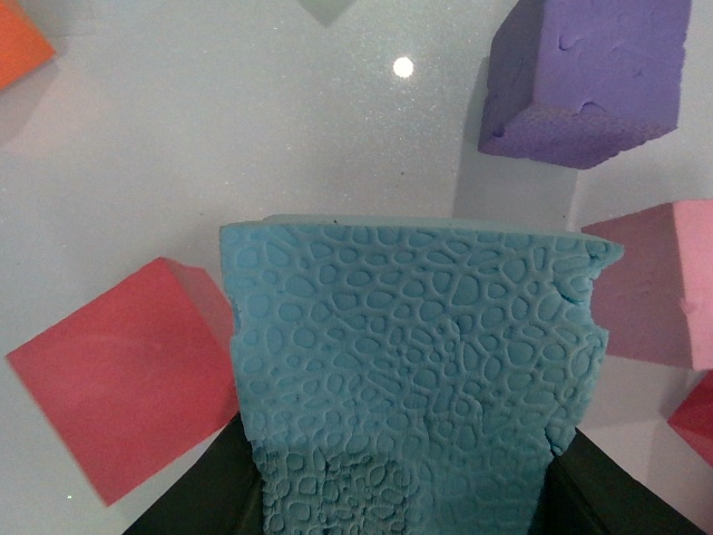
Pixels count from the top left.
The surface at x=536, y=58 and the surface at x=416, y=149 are 0.069 metres apart.
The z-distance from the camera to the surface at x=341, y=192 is 0.211 metres.
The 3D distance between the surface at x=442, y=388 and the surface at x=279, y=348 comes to 0.025 metres.
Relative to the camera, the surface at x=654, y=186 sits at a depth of 0.219 metres.
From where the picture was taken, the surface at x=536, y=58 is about 0.158 metres away.
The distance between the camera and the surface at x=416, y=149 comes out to 0.215 metres.
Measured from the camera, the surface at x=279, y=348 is 0.067 metres away.
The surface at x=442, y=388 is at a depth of 0.067 metres.
